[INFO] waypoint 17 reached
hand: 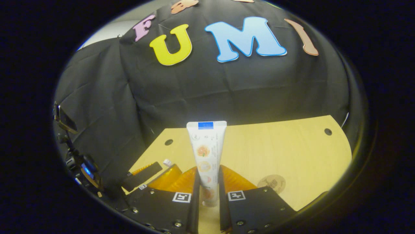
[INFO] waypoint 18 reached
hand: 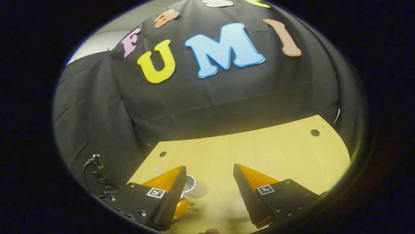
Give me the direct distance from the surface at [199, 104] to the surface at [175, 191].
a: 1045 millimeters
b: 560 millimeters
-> b
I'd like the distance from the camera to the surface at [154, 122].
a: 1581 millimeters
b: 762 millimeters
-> b
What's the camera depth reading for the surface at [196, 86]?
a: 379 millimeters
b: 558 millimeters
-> b
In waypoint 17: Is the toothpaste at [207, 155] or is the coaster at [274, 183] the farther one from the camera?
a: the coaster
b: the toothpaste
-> a
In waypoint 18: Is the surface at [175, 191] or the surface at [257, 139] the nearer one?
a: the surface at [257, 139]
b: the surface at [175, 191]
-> b
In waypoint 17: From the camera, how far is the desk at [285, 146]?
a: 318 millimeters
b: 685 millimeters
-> a
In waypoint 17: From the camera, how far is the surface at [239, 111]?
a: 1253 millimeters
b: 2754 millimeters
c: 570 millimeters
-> c
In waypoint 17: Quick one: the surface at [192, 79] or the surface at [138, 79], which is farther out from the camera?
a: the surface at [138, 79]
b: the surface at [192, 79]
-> a
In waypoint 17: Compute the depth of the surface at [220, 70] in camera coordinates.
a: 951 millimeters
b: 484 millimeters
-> b
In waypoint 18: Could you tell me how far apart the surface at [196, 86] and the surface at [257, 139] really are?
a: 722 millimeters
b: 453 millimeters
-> b
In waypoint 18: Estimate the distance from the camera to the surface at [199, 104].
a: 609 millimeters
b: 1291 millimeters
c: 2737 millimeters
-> a
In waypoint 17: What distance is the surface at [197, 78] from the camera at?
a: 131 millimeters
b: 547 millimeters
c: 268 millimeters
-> b
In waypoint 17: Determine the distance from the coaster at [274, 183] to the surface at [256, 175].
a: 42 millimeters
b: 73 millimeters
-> b
